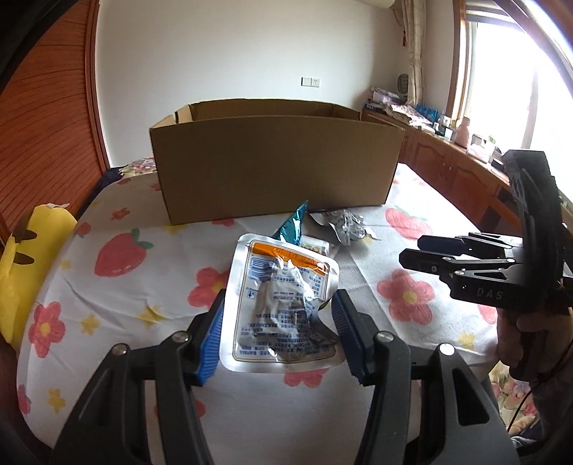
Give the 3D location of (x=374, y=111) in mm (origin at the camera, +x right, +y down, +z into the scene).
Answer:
(845, -1189, 1716)

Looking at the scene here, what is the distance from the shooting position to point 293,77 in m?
1.548

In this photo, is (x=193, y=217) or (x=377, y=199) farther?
(x=377, y=199)

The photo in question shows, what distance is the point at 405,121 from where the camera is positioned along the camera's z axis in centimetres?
137.4

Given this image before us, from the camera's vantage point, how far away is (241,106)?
36.3 centimetres

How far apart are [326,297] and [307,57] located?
2.078m

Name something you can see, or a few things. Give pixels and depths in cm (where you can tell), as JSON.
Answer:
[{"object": "yellow plush toy", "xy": [25, 261]}, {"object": "open cardboard box", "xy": [276, 165], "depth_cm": 22.7}]

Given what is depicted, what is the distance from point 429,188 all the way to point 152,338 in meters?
0.524

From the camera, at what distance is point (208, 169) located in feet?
0.693

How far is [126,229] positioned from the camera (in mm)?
233

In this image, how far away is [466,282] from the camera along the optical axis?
106mm

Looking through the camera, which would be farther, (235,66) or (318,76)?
(318,76)

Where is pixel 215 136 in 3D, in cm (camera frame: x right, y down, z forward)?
(-6.8, -9.7, 18.9)

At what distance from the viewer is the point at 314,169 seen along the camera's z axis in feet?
0.794

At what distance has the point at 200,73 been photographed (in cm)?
133.4

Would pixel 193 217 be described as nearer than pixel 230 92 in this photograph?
Yes

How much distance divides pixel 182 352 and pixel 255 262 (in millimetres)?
67

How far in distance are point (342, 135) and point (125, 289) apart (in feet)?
0.905
